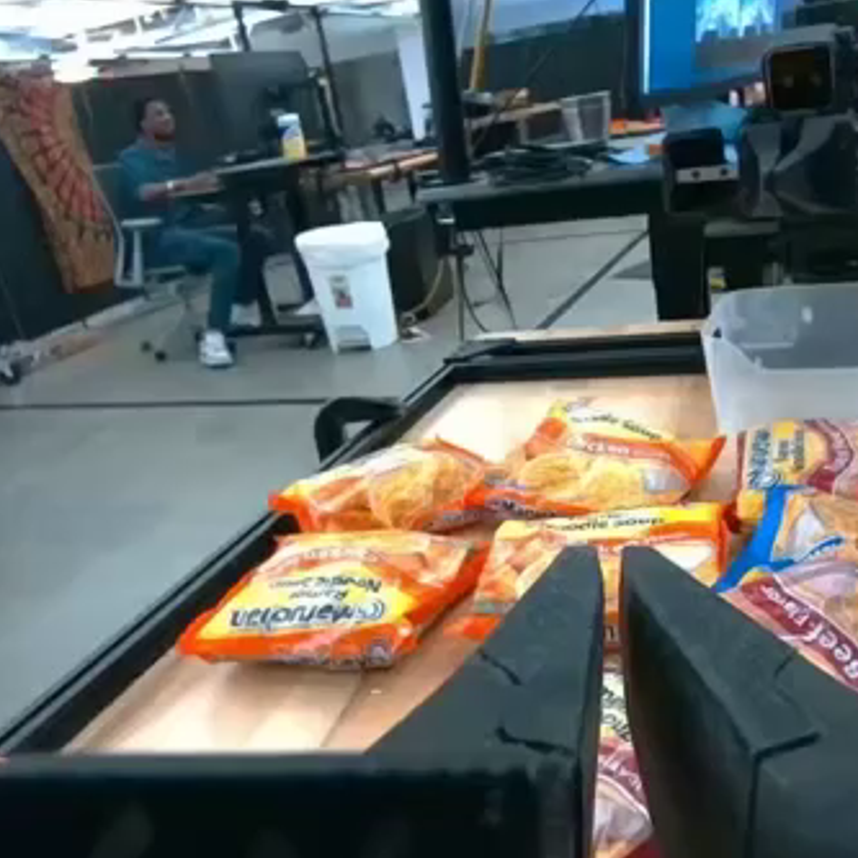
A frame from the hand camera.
Splitting the image down the middle and listing items per half, on which half's list, right or left, does the orange noodle packet at (596, 465) appear?
right
From the middle of the image, which direction, left or right, should a sideways sweep go so that it meets the orange noodle packet at (596, 465) on its way to the border?
right
If you spun the picture half a turn, which of the orange Maruchan packet at (346, 596) or the orange noodle packet at (596, 465) would sit lower in the frame?
the orange noodle packet
